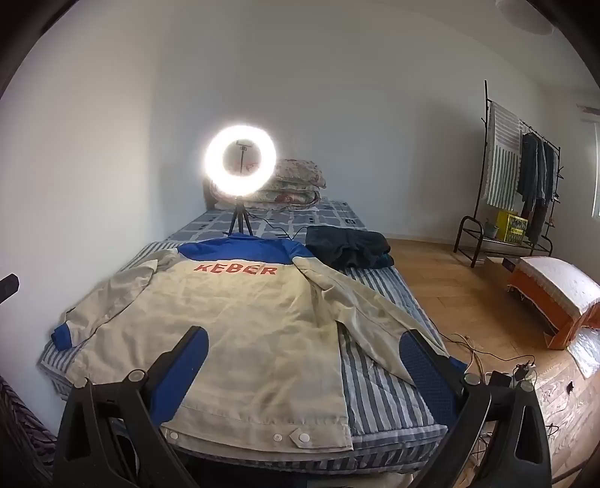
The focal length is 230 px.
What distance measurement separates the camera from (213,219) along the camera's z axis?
1264 mm

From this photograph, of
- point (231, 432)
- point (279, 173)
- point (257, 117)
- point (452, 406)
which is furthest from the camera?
point (257, 117)

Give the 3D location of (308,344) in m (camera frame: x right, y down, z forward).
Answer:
(0.015, 0.152, 0.404)

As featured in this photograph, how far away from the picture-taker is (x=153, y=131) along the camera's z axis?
2.341ft

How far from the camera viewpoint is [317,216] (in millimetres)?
1408

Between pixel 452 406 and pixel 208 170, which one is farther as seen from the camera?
pixel 208 170

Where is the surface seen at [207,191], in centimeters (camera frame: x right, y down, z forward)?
(-64.0, -47.9, 144.6)

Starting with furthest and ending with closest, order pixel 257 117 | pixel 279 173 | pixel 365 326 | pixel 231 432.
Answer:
pixel 257 117, pixel 279 173, pixel 365 326, pixel 231 432

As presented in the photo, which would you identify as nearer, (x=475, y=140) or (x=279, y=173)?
(x=279, y=173)

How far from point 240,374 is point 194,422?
0.116 metres

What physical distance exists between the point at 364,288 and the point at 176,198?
1.016 m

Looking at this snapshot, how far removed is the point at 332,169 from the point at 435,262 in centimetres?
120.0

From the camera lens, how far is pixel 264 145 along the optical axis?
0.820 metres

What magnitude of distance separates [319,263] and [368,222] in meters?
1.625

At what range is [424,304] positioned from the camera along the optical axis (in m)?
1.164

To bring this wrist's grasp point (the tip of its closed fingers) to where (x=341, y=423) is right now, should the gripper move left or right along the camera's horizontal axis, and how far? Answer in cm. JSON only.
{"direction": "right", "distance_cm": 5.3}

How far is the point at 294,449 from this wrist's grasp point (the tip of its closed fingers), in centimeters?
21.7

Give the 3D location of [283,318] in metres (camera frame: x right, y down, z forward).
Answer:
(-0.037, 0.123, 0.483)

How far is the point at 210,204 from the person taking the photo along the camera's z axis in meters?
1.494

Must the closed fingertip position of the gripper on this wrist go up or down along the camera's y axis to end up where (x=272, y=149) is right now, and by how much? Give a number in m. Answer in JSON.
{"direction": "up", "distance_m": 0.478}

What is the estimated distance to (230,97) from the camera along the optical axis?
151.5 cm

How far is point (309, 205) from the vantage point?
1.500 m

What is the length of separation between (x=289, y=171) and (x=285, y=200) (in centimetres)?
19.4

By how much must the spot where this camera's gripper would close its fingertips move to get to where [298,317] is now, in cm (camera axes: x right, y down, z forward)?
(-0.7, 8.4, 35.4)

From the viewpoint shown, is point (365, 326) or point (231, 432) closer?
point (231, 432)

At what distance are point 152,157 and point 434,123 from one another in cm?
229.0

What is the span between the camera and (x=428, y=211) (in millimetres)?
2068
